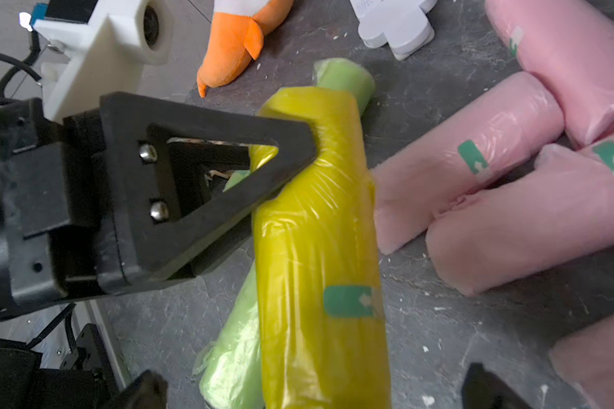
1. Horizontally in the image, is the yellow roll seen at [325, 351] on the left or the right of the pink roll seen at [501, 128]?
Left
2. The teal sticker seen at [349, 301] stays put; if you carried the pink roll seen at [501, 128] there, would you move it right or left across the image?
Left
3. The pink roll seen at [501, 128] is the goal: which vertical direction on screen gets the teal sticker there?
Up
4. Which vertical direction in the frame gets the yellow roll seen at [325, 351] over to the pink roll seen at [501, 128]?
Up
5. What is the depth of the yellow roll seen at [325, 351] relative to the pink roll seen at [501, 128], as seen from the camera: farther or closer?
Closer
